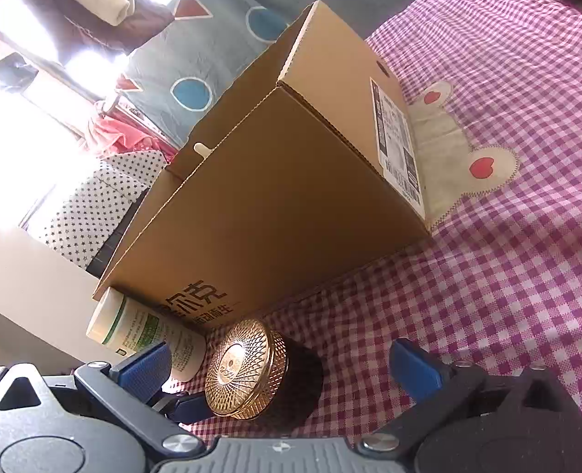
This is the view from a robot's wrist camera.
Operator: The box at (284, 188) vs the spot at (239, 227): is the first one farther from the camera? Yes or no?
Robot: no
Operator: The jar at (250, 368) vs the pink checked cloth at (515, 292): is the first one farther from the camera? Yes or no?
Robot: yes
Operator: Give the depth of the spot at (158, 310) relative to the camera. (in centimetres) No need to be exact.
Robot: 29cm
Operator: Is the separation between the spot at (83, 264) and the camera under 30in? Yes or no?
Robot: no
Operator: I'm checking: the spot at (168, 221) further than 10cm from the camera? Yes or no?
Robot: yes
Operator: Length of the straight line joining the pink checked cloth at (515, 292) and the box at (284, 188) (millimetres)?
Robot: 111mm
